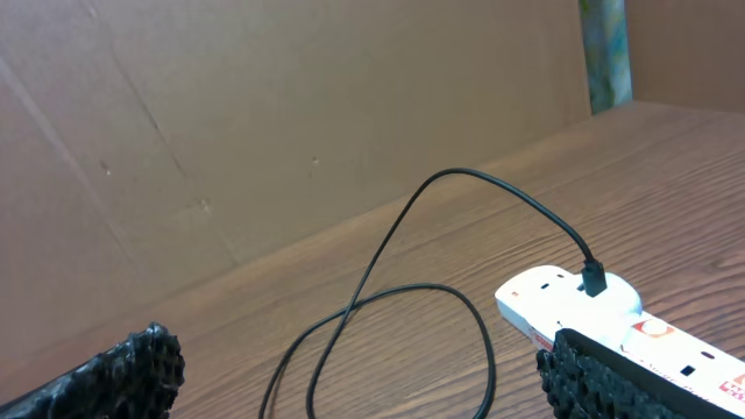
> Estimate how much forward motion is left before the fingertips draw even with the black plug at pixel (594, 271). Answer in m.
about 0.132 metres
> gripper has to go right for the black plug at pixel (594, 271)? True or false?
true
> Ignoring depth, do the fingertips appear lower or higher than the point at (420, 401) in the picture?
higher
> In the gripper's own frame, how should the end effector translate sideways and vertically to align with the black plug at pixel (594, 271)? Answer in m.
right: 0.144 metres, down: 0.066 metres
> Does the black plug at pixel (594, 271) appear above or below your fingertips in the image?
above
